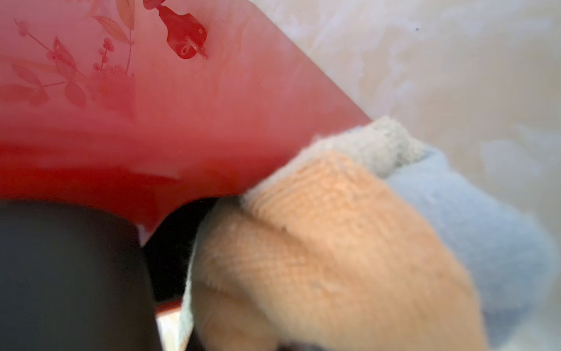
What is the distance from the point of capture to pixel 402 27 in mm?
158

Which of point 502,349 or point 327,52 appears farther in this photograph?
point 327,52

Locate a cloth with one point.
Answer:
[338,257]

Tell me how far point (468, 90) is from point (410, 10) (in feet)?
0.165

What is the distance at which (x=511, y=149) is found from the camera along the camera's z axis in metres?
0.135

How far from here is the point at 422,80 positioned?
0.153 m

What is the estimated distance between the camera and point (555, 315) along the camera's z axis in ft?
0.420

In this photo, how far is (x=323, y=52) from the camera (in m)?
0.184

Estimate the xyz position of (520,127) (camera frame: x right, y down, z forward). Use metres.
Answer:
(0.098, -0.020, 0.134)

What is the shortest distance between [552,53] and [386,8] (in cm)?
7.3

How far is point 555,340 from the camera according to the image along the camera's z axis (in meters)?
0.128

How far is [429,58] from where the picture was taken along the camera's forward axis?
0.497 feet

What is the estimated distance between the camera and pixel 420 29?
6.05 inches

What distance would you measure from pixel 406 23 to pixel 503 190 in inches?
3.49

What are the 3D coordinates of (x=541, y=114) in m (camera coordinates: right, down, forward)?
(0.103, -0.024, 0.130)

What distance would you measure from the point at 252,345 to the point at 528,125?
0.451 ft
